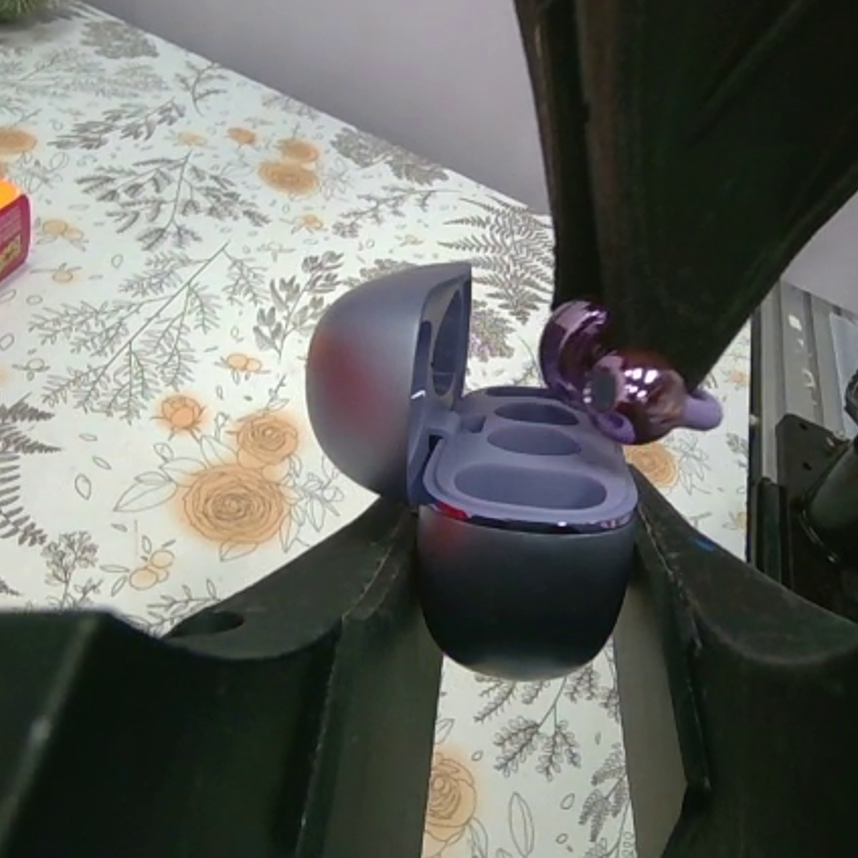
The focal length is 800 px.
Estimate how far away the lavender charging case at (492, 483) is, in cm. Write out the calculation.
True span ~ 5.2 cm
Edges: (374, 282), (593, 655)
Apparent span = sqrt((593 - 374)**2 + (655 - 282)**2) = 433 px
Distance from the camera = focal length * true span / apparent span = 800 * 5.2 / 433 = 9.6 cm
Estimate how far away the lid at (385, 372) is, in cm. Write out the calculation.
True span ~ 2.6 cm
Edges: (376, 490), (393, 274)
Apparent span = sqrt((393 - 376)**2 + (490 - 274)**2) = 217 px
Distance from the camera = focal length * true span / apparent span = 800 * 2.6 / 217 = 9.6 cm
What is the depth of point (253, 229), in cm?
47.8
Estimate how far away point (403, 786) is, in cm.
10.3
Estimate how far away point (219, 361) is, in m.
0.388
